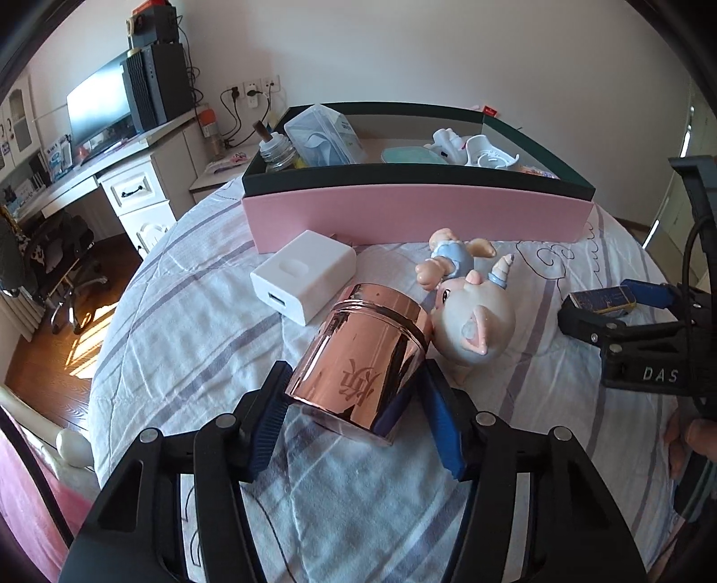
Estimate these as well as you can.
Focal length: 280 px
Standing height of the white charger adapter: 0.8 inches
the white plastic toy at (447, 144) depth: 8.5 inches
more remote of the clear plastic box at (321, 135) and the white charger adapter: the clear plastic box
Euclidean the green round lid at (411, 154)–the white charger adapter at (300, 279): 5.7 inches
